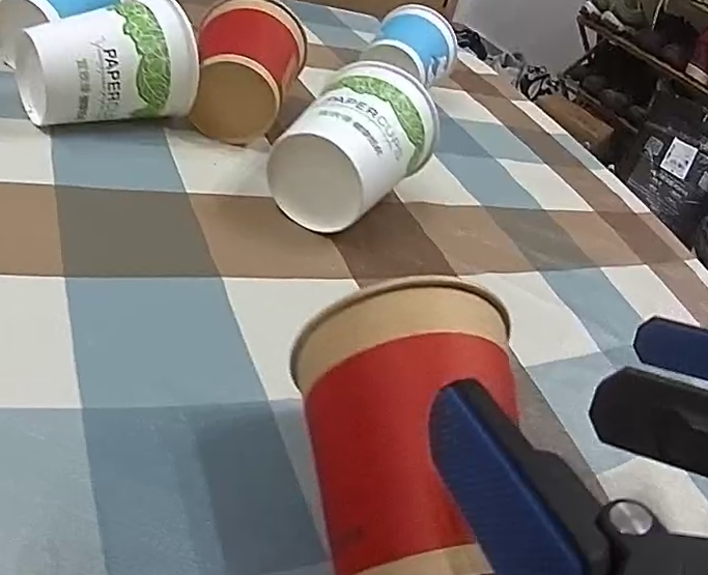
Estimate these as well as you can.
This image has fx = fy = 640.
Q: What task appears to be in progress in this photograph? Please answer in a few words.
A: Picking up paper cups
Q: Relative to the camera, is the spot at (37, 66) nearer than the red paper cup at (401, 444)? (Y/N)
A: N
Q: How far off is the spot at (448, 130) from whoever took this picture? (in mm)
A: around 558 mm
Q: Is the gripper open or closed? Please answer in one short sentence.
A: The gripper is open.
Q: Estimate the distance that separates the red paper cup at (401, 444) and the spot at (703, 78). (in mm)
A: around 2110 mm
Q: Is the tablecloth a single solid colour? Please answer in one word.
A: No
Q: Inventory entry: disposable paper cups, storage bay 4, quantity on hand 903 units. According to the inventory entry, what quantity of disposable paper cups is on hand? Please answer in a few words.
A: 903 units
